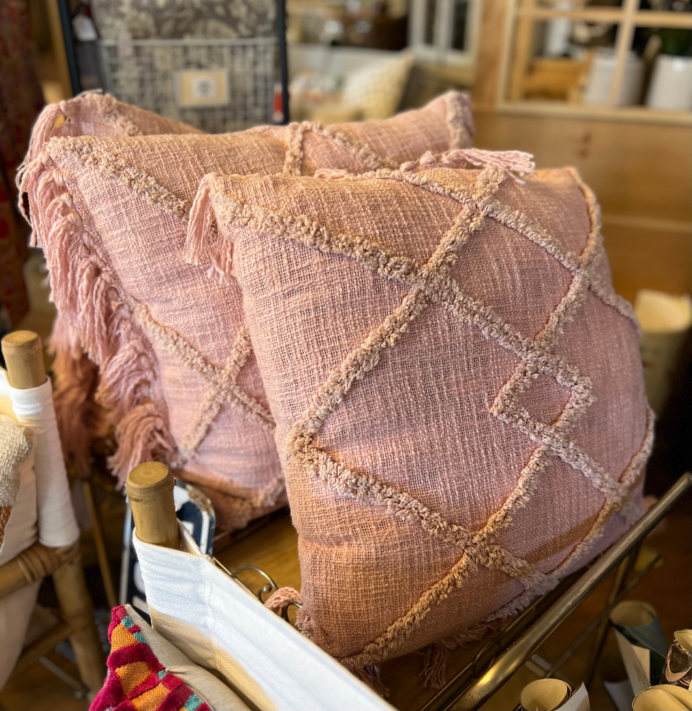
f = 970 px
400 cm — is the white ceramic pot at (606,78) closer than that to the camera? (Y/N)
Y
